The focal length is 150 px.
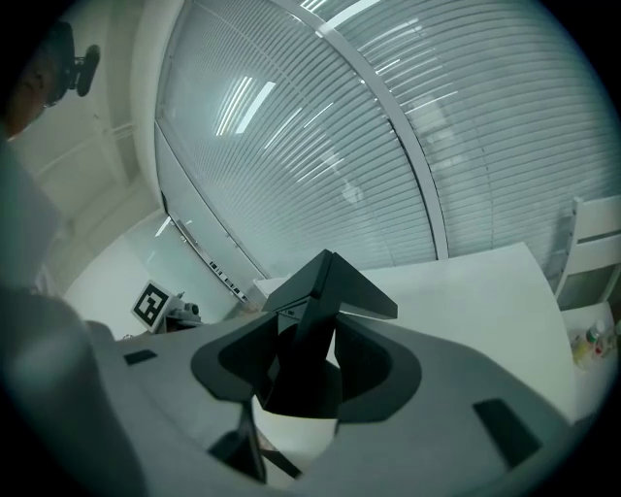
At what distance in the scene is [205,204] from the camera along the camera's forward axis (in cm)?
91.5

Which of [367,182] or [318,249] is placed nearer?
[367,182]

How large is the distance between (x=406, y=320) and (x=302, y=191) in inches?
19.45

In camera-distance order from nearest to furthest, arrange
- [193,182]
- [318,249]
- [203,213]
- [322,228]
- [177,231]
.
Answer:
[322,228]
[318,249]
[193,182]
[203,213]
[177,231]

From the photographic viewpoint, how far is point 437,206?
0.957 feet

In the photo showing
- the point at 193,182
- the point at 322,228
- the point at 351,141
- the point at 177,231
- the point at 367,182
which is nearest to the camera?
the point at 351,141

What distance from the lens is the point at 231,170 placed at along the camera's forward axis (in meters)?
0.59

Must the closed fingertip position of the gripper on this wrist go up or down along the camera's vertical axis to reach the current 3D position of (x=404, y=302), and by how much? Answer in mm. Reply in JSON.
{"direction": "down", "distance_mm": 100}

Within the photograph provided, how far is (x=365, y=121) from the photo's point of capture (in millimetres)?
276

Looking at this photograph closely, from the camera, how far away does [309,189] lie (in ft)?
1.56

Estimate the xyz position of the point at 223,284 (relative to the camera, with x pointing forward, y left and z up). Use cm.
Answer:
(274.9, 182.5, -82.9)

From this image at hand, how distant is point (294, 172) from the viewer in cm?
46.0

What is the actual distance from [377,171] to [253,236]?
0.73 meters

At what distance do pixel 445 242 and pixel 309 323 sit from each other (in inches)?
17.57

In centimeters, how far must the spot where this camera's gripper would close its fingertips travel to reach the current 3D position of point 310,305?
2.2

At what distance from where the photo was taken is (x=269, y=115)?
0.36m

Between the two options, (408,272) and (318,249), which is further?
(318,249)

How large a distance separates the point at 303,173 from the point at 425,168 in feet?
1.14

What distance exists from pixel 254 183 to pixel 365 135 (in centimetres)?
46.6

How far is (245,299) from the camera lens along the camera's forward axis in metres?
2.96

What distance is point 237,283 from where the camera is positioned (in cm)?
180.2

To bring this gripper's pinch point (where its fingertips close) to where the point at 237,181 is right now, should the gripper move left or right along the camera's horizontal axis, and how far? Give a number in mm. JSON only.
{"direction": "left", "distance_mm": 340}

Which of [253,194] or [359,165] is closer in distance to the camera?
[359,165]

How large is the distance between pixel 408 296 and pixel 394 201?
26.3cm

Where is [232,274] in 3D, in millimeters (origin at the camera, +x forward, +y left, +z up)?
(1599, 930, -343)

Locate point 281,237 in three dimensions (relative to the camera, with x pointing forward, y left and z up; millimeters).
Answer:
(712, 143, 39)

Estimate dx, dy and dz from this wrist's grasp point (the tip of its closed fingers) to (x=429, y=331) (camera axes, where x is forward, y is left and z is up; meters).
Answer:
(0.134, -0.265, -0.135)
